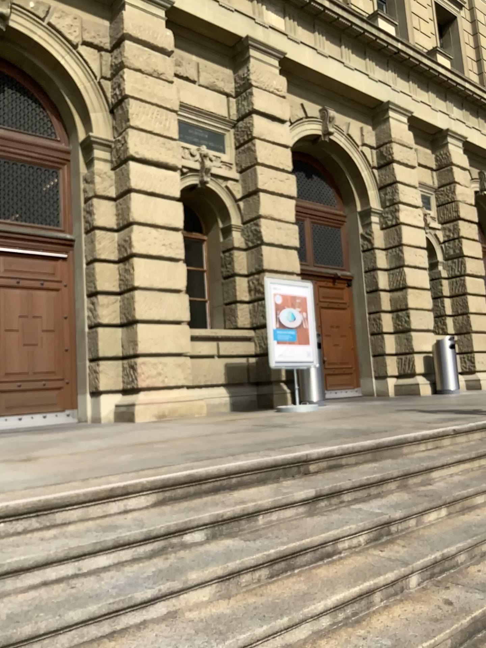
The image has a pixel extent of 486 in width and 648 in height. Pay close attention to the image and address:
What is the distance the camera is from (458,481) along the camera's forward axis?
3670mm

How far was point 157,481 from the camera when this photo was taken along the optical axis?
2896 millimetres

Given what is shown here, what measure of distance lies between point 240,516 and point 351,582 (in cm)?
67

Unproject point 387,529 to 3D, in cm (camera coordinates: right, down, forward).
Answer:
(78, 114, 294)

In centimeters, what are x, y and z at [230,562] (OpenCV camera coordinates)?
(-5, 105, 233)

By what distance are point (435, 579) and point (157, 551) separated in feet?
4.27

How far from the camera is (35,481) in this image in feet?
8.79

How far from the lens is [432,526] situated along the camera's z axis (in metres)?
3.03

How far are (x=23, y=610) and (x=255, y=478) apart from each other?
1.57 metres

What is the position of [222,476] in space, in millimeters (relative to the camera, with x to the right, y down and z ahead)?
(-110, 911, 3125)

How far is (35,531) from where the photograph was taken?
2.31 meters

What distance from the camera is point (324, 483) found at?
3.29 meters

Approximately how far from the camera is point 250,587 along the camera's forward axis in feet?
7.52

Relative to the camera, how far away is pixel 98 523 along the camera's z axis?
2.44 metres

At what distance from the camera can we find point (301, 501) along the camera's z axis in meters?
3.09
